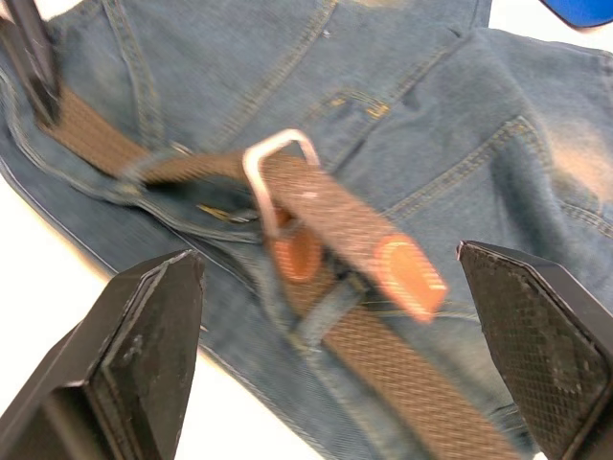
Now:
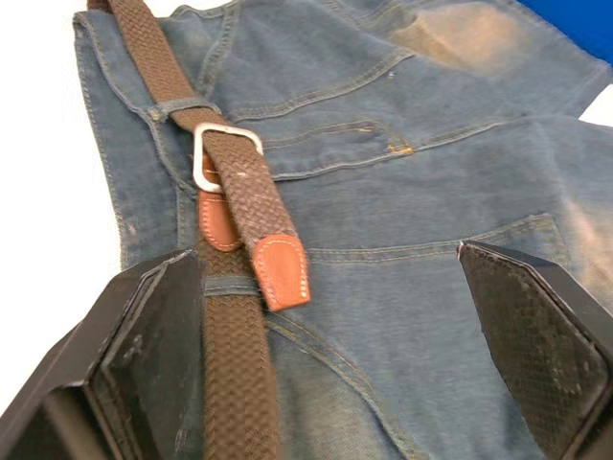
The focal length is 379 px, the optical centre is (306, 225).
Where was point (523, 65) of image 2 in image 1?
out of view
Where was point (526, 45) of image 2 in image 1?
out of view
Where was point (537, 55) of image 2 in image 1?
out of view
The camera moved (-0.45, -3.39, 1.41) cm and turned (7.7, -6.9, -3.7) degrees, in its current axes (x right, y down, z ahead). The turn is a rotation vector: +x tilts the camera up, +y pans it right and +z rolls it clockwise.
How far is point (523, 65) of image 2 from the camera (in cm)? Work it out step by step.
In image 1: out of view, so can't triangulate
Depth by eye ≈ 40.7 cm
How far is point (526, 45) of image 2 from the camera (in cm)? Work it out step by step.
In image 1: out of view, so can't triangulate
Depth by eye ≈ 43.0 cm
